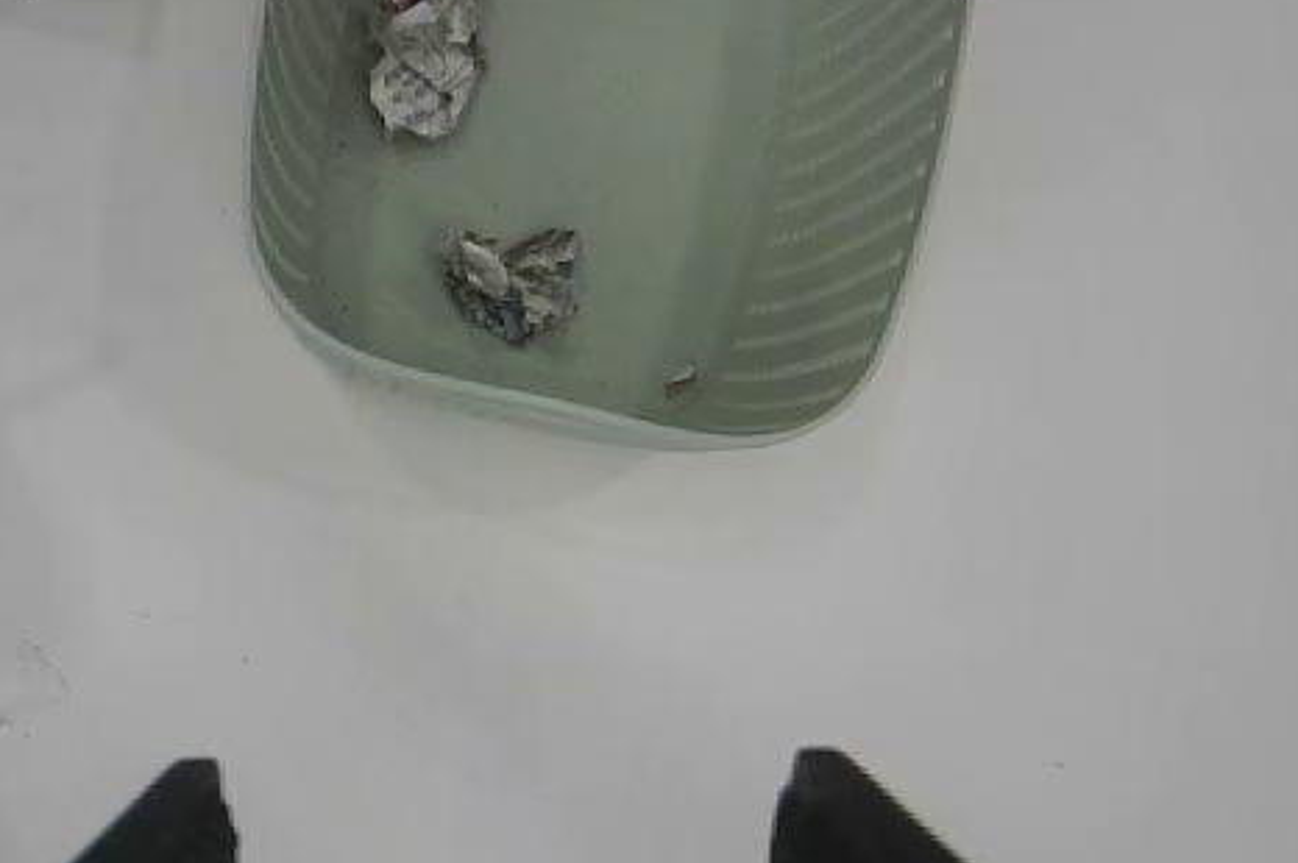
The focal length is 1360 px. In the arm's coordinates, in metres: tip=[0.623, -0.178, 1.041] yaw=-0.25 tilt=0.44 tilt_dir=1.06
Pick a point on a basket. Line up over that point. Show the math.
Basket: pixel (842, 226)
Spot straight below the gripper: (372, 595)
Offset right in the image ≈ 0.120 m
Offset up in the image ≈ 0.097 m
Image right, in the arm's axes = (cos(yaw), sin(yaw)) = (cos(-0.25), sin(-0.25)) = (0.969, -0.247)
Image up, in the arm's axes = (-sin(yaw), cos(yaw)) = (0.247, 0.969)
Move = offset right * image right + offset up * image up = 0.120 * (0.969, -0.247) + 0.097 * (0.247, 0.969) = (0.140, 0.064) m
Goal = tip + move = (0.623, -0.178) + (0.140, 0.064) = (0.763, -0.114) m
Length of the move = sqrt(0.140^2 + 0.064^2) = 0.154 m
Lined up before the move (within 0.02 m)? 0.154 >= 0.02, so no
